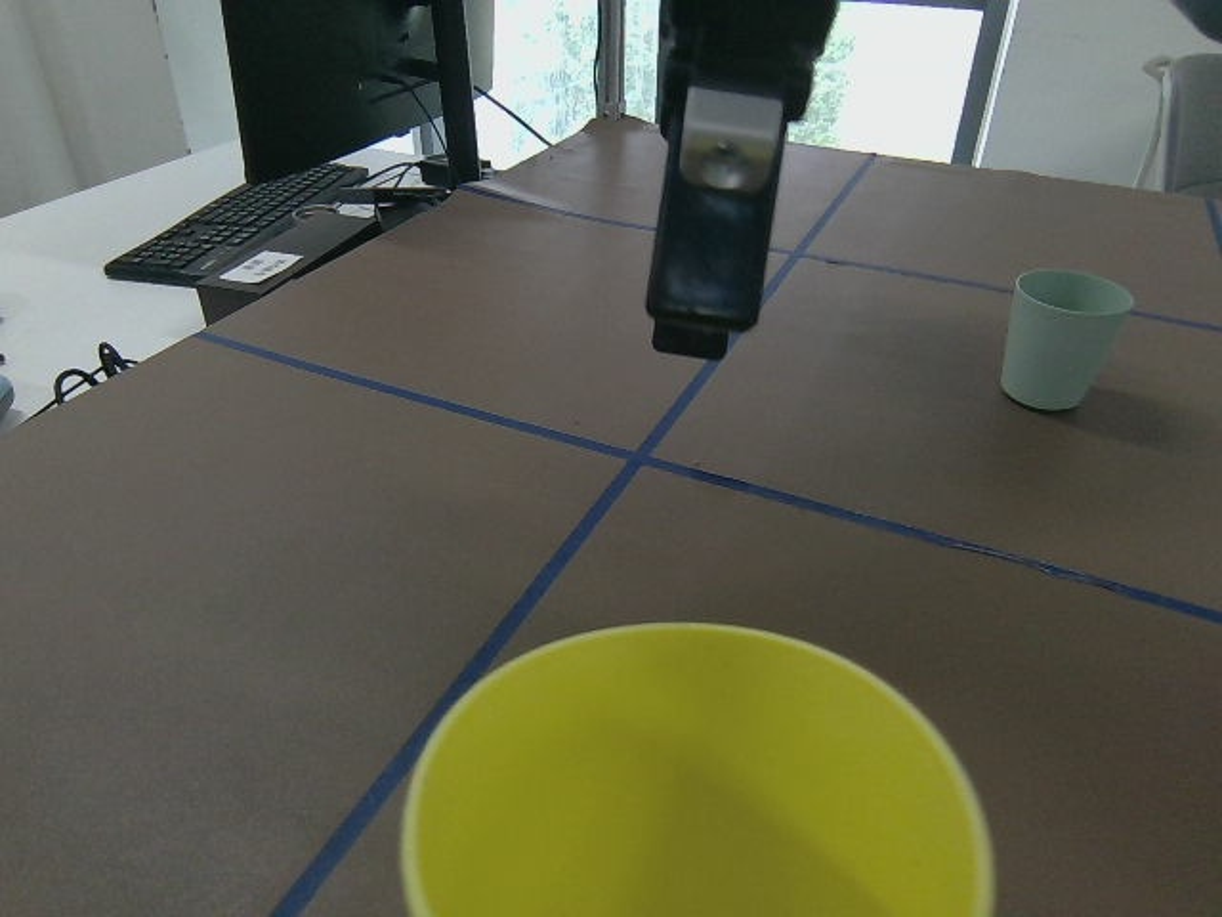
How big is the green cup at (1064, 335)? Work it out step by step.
Real span ≈ 10.4 cm
Edge pixels: (1049, 409), (1079, 271)
Span in pixels = √((1079 - 1049)² + (409 - 271)²) = 141 px
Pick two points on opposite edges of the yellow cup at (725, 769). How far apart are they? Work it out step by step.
Real span ≈ 7.4 cm
Edge pixels: (417, 769), (961, 769)
Span in pixels = 961 - 417 = 544 px
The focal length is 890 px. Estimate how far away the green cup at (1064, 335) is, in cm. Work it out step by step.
Distance = focal length · real span / span in pixels = 890 · 10.4 / 141 = 65.6 cm
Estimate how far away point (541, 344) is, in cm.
72.1
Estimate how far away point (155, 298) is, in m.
0.968
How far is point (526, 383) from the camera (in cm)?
67.2
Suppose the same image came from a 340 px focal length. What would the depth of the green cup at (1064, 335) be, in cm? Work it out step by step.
Distance = focal length · real span / span in pixels = 340 · 10.4 / 141 = 25.1 cm
